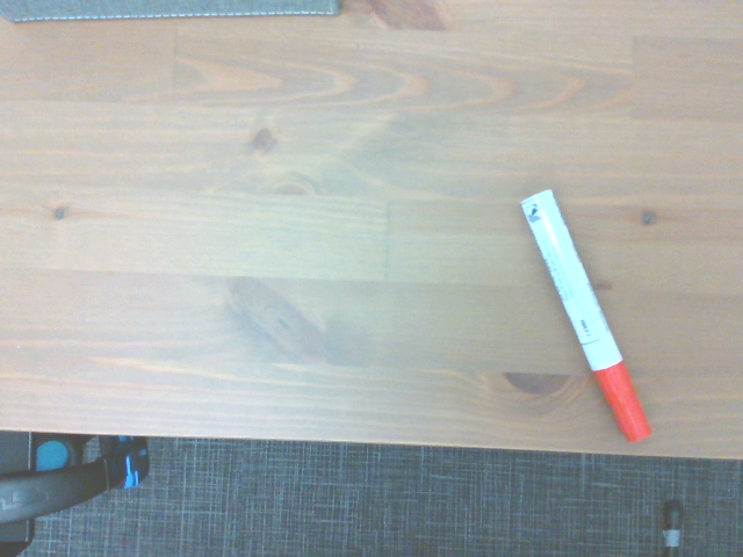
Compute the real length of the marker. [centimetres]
13.2
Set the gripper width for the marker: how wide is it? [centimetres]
1.6
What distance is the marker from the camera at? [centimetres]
34.8
